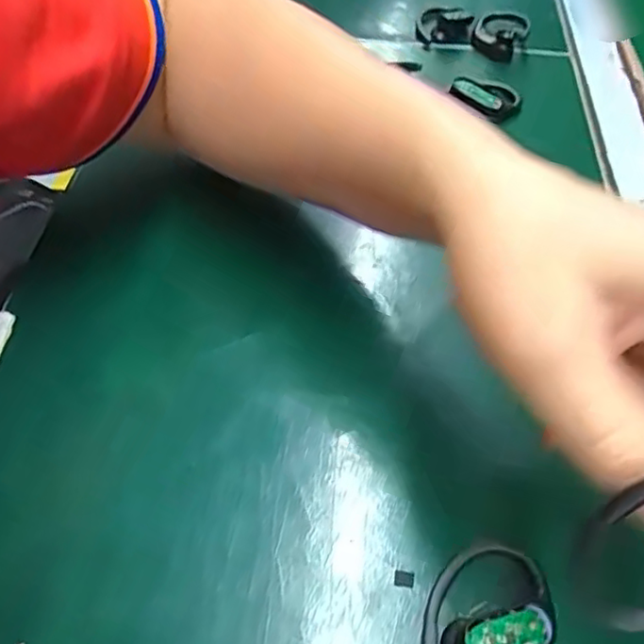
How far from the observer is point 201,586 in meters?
0.216

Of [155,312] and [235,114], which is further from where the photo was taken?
[155,312]

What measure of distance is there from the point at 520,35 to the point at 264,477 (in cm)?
35.9

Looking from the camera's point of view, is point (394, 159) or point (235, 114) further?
point (235, 114)

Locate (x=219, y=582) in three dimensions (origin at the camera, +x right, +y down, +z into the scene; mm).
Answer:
(-36, 92, 218)

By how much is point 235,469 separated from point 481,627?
10.7 cm

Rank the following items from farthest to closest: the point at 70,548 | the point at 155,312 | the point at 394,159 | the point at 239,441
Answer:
1. the point at 155,312
2. the point at 239,441
3. the point at 70,548
4. the point at 394,159

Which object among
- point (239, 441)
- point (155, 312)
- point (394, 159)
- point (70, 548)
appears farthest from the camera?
point (155, 312)

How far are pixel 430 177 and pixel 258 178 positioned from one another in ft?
0.346

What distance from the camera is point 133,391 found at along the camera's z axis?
0.265 meters

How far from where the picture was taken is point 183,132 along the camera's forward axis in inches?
11.20

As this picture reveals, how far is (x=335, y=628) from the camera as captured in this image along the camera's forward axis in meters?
0.209

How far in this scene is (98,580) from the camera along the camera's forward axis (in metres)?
0.217

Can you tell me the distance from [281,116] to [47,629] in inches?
7.70

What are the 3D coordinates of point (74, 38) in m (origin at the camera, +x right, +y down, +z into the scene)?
(-0.091, -0.104, 0.237)

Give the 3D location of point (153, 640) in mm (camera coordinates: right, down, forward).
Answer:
(-56, 106, 205)

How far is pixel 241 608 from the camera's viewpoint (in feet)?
0.696

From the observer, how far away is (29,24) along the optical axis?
22.7cm

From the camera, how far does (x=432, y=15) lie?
0.462 m

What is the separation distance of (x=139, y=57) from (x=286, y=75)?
71 millimetres

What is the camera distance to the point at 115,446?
0.824 feet

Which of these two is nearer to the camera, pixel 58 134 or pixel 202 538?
pixel 202 538

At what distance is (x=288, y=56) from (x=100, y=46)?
0.074 metres
